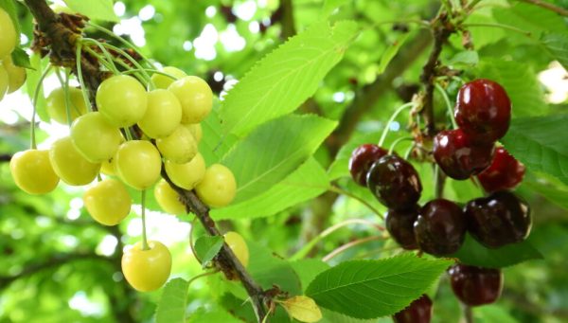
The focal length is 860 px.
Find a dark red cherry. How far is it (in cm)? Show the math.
Location: (498, 219)
Endpoints: (466, 218), (530, 220)
Apparent size = sqrt((530 - 466)^2 + (220 - 218)^2) = 64 px
Real size: about 2.4 cm
Depth = focal length * real size / apparent size = 860 * 2.4 / 64 = 32.2 cm
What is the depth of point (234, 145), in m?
0.319
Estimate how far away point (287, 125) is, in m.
0.317
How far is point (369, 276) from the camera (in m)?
0.271
